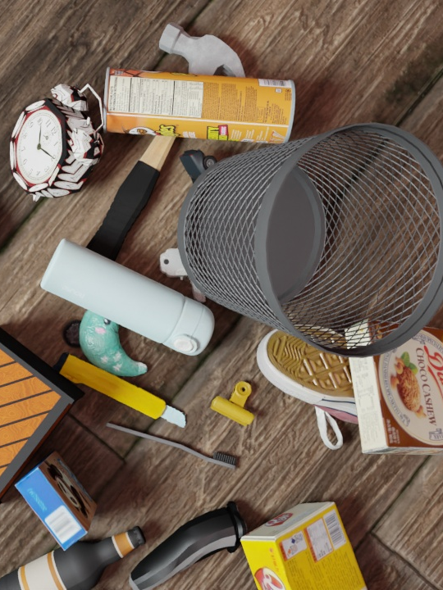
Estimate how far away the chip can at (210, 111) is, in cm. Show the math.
Edge pixels: (103, 100), (294, 113)
Physical size across the line of sight: about 22.5 cm
Size in pixels = sqrt((294 - 103)^2 + (113 - 100)^2) = 191 px
Focal length: about 750 px
Depth = focal length * physical size / size in pixels = 750 * 22.5 / 191 = 88.4 cm
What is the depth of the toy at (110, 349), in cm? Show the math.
Edge pixels: (86, 310), (133, 377)
Physical size across the line of sight: about 10.0 cm
Size in pixels = sqrt((133 - 86)^2 + (377 - 310)^2) = 82 px
Depth = focal length * physical size / size in pixels = 750 * 10.0 / 82 = 91.5 cm
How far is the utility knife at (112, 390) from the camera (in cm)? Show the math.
Edge pixels: (58, 361), (186, 423)
Physical size across the line of sight: about 17.3 cm
Size in pixels = sqrt((186 - 58)^2 + (423 - 361)^2) = 142 px
Depth = focal length * physical size / size in pixels = 750 * 17.3 / 142 = 91.4 cm
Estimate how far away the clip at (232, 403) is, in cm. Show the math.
Edge pixels: (243, 380), (243, 426)
Physical size across the line of sight: about 5.5 cm
Size in pixels = 426 - 380 = 46 px
Depth = focal length * physical size / size in pixels = 750 * 5.5 / 46 = 89.7 cm
